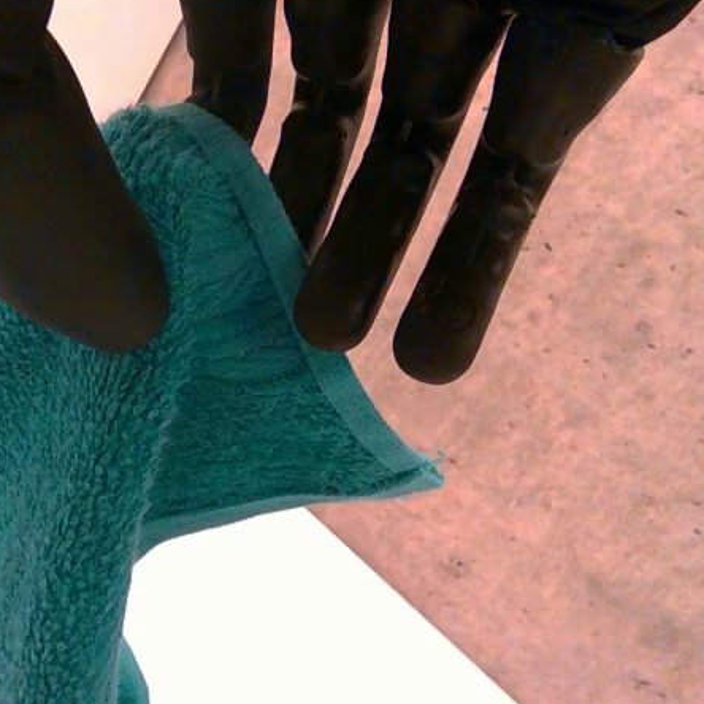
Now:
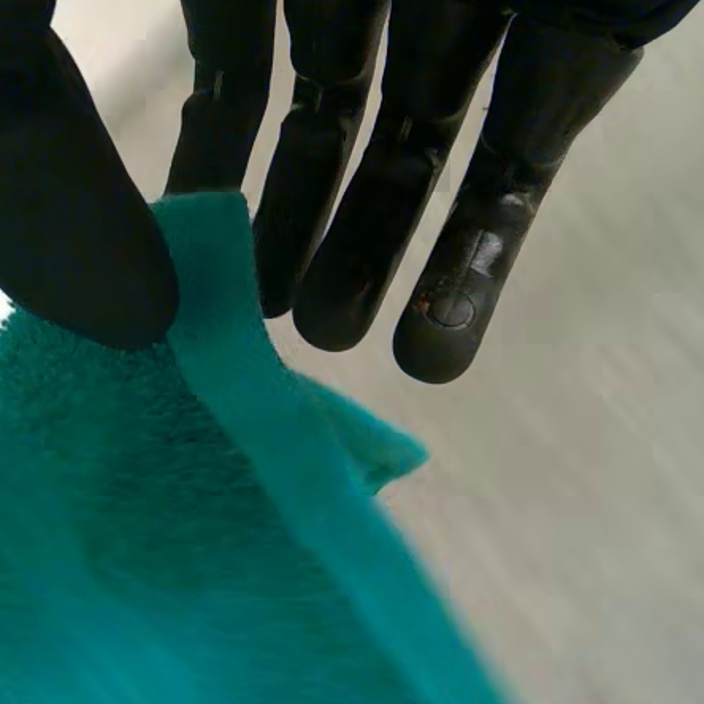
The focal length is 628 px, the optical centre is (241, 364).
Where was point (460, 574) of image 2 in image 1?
[480, 539]
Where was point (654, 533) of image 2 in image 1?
[605, 459]
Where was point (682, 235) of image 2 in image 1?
[546, 234]
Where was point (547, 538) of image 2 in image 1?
[532, 489]
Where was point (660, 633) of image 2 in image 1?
[636, 532]
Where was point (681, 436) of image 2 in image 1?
[598, 382]
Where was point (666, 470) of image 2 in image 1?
[597, 409]
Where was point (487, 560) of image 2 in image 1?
[496, 521]
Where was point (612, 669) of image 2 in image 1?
[613, 571]
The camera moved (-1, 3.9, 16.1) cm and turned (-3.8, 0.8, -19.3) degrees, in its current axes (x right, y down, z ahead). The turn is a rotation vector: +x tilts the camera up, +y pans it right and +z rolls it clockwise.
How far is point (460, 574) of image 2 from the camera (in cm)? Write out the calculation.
Match in image 1: (480, 539)
Lens distortion: small
Corrected for the turn = (480, 539) rotated by (3.8, -0.8, 19.3) degrees = (403, 560)
Parallax in x = 403 − 460 = -57 px
Pixels from centre = 403 − 241 = 162 px
Depth = (focal length × move right − pixels from centre × move ahead) / parallax = (628 × (-1) − 162 × 16.1) / (-57) = (-628 − 2608.2) / (-57) = -3236.2 / (-57) = 56.8 cm
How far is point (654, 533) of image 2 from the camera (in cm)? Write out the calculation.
Match in image 1: (605, 459)
Lens distortion: small
Corrected for the turn = (605, 459) rotated by (3.8, -0.8, 19.3) degrees = (545, 528)
Parallax in x = 545 − 654 = -109 px
Pixels from centre = 545 − 241 = 304 px
Depth = (focal length × move right − pixels from centre × move ahead) / parallax = (628 × (-1) − 304 × 16.1) / (-109) = (-628 − 4894.4) / (-109) = -5522.4 / (-109) = 50.7 cm
